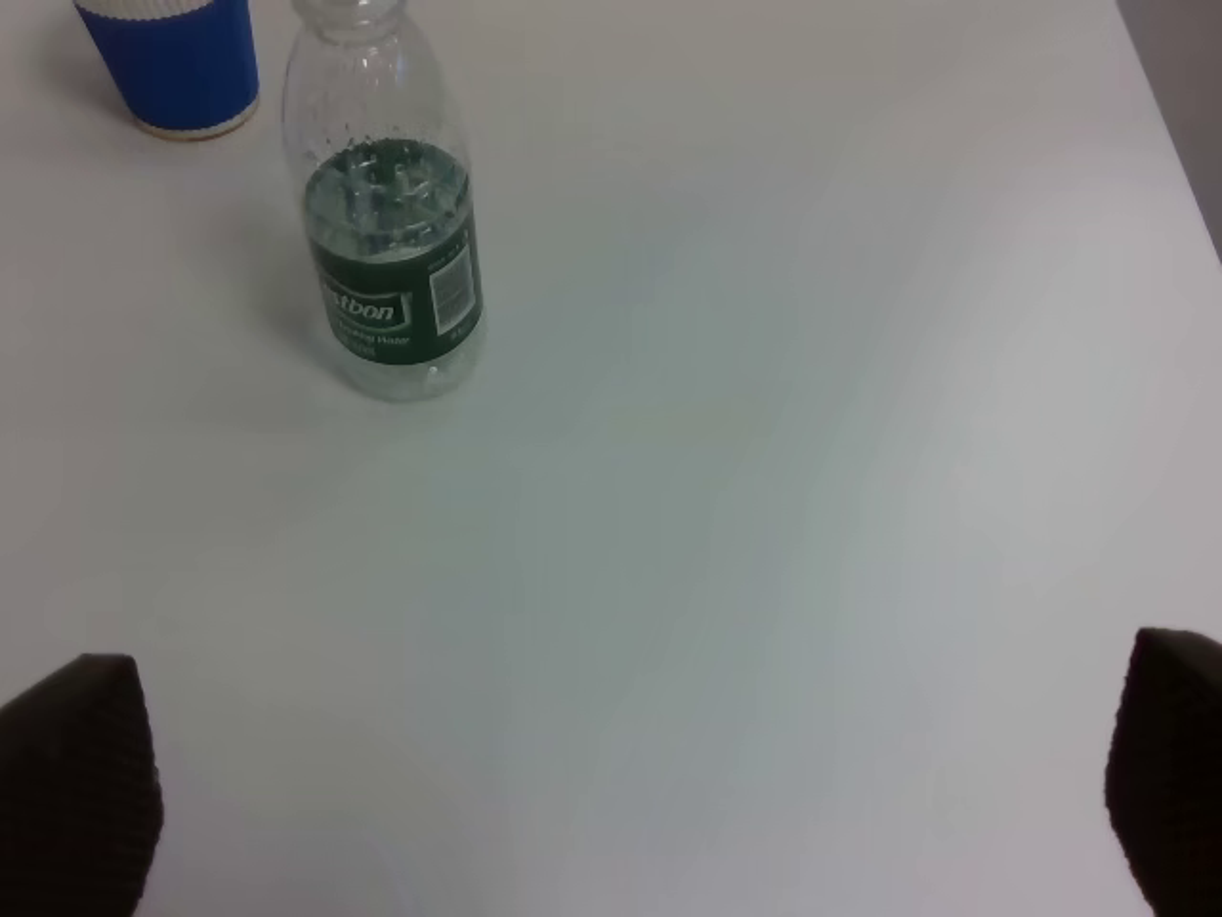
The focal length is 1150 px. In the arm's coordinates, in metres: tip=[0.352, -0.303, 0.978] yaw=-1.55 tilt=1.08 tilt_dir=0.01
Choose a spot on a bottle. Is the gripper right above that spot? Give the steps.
Bottle: at (375, 151)
Going straight down, the gripper lands: below the picture
Offset right in the picture ≈ -0.073 m
Offset up in the picture ≈ 0.253 m
Picture right, in the arm's axes = (cos(yaw), sin(yaw)) = (cos(-1.55), sin(-1.55)) = (0.021, -1.000)
Picture up, in the arm's axes = (-sin(yaw), cos(yaw)) = (1.000, 0.021)
Move = offset right × picture right + offset up × picture up = -0.073 × (0.021, -1.000) + 0.253 × (1.000, 0.021) = (0.251, 0.078) m
Goal = tip + move = (0.352, -0.303) + (0.251, 0.078) = (0.603, -0.225) m
Length of the move = √(0.251² + 0.078²) = 0.263 m
Lined up (within 0.02 m)? 0.263 ≥ 0.02, so no
